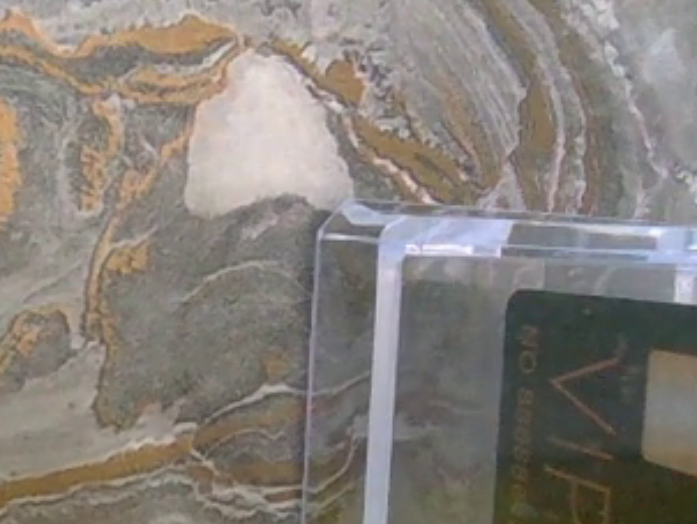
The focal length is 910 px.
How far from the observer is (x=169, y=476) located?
0.093 metres

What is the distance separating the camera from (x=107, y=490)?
8.9cm

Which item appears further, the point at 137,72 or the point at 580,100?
the point at 580,100

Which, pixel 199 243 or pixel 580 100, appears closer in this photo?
pixel 199 243

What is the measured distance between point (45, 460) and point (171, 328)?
0.018 metres

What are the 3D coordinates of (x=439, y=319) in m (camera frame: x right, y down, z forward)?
(0.011, 0.007, 0.112)

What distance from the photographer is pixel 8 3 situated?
81 mm

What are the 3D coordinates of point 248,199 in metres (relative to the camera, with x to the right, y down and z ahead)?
(-0.011, -0.007, 0.098)

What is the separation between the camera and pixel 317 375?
10.4 cm

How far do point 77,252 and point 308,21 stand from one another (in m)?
0.037

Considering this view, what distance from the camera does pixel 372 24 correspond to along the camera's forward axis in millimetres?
107

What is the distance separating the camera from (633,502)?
0.322 ft

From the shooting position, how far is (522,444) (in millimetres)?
105

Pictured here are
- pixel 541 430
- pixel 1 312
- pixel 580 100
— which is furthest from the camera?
pixel 580 100

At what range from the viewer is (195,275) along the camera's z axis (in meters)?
0.094

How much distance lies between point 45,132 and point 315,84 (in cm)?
3.2

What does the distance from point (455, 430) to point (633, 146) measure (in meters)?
0.053

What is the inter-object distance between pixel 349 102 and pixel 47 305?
0.042m

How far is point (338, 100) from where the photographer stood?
10.4cm

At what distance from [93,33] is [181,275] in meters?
0.026

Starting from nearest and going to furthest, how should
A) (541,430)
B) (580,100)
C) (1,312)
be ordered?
(1,312) < (541,430) < (580,100)

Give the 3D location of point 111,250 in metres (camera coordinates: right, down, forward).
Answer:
(-0.024, -0.001, 0.088)
